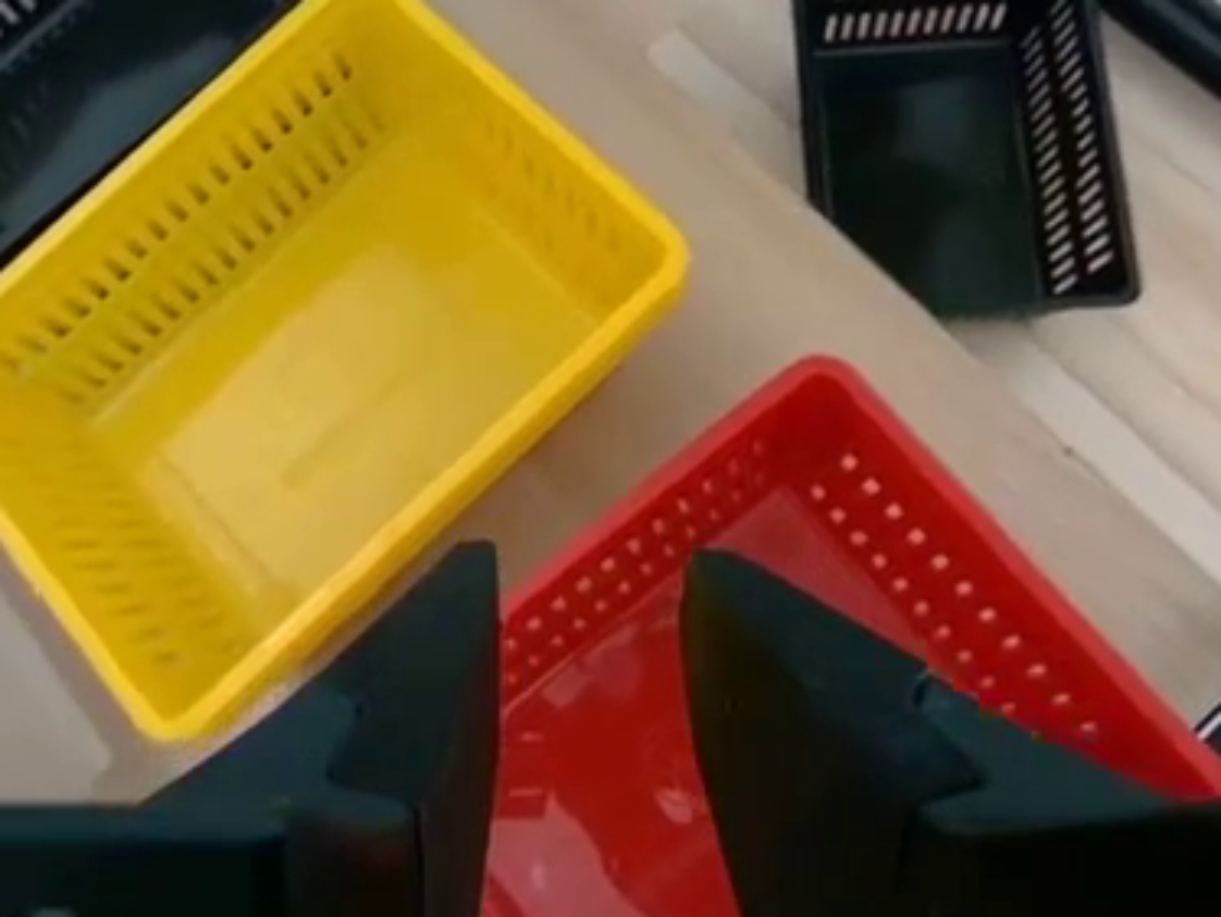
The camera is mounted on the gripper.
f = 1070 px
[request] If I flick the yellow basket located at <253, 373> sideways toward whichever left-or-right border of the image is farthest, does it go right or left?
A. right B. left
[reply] A
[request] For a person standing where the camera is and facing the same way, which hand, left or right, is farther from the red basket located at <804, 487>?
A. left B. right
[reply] A
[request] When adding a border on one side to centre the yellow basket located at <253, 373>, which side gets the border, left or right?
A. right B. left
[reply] B
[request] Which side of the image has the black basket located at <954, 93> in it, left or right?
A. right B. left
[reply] A
